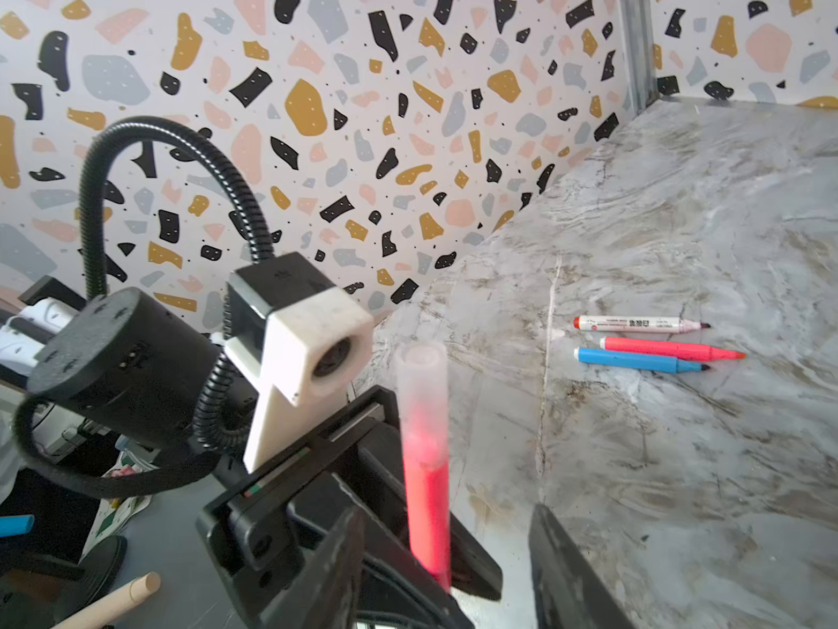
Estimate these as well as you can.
With pixel columns counted from the left edge, is the centre column minus the blue pen @ (637, 360)'s column positive or negative?
Options: negative | positive
negative
Suppose the image were accidentally flipped top-to-bottom. On which side of centre would the blue pen @ (637, 360) then be, right or left?
Options: right | left
right
